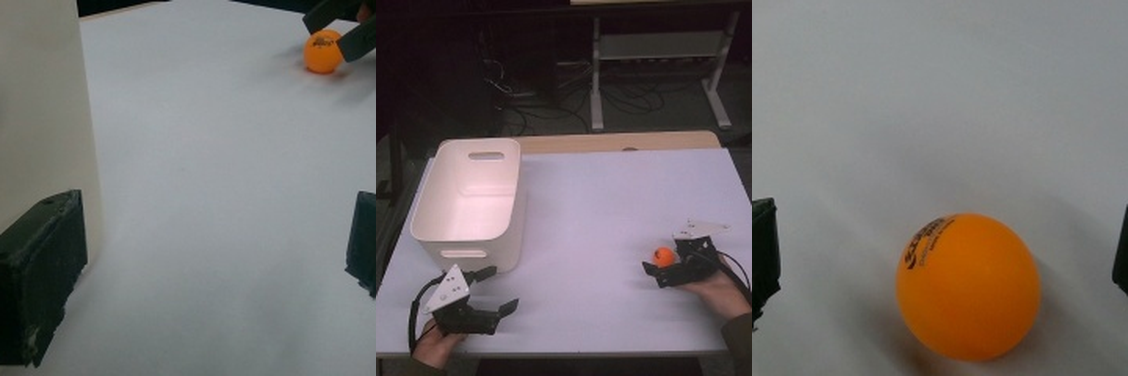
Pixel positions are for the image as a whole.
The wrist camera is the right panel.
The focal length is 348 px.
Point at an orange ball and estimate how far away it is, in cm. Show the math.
Location: (967, 284)
Edge pixels: (896, 287), (1039, 287)
Span in pixels = 1039 - 896 = 143 px
Actual span: about 3.8 cm
Depth = focal length * actual span / span in pixels = 348 * 3.8 / 143 = 9.2 cm
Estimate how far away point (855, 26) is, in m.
0.201
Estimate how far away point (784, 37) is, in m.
0.199
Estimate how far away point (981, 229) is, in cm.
9.2
